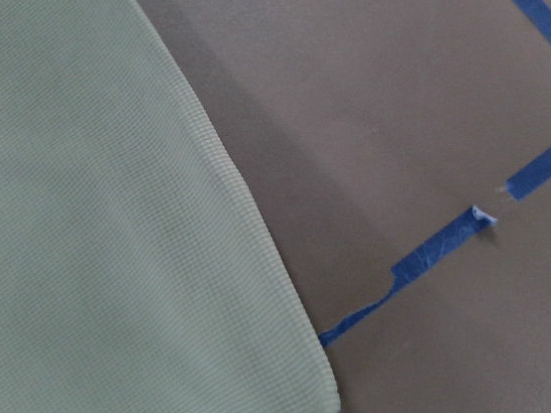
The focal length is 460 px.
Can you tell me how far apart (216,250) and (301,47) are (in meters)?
0.10

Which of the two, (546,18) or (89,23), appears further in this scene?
(89,23)

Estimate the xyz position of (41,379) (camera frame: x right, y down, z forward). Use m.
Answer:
(-0.103, 0.076, 0.206)

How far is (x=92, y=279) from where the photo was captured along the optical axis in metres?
0.21

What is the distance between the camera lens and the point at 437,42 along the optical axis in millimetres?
198

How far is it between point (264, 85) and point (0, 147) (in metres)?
0.13

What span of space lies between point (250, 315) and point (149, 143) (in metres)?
0.09

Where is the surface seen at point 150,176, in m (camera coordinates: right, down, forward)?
(-0.054, -0.013, 0.203)

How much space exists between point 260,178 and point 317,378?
8.6cm

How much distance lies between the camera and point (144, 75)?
207 millimetres

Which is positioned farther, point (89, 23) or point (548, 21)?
point (89, 23)

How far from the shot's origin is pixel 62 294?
20.8 centimetres

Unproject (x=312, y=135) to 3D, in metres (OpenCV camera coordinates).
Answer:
(0.016, -0.031, 0.202)

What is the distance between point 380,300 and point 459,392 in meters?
0.05

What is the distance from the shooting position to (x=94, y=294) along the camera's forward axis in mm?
206

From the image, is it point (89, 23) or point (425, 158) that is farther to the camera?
point (89, 23)

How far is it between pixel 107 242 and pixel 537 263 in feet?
0.60

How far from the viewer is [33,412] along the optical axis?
8.05 inches

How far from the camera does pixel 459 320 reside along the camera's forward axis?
0.19m

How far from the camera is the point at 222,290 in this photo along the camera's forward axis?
0.19m

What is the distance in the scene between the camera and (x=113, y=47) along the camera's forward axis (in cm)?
21.2
